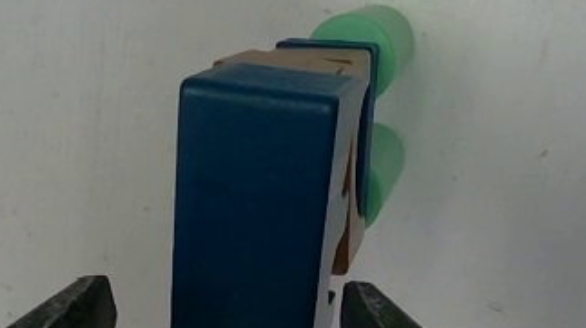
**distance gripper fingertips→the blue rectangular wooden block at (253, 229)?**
2.1 cm

